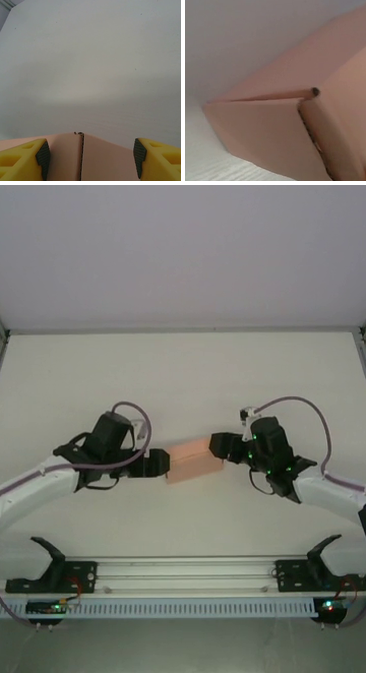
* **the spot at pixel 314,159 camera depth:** 10cm
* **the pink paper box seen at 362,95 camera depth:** 10cm
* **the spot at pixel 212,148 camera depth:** 17cm
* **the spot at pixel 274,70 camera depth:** 15cm
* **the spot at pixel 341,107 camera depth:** 9cm
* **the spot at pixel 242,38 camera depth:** 18cm
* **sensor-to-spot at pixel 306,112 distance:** 9cm
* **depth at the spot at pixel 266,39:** 20cm
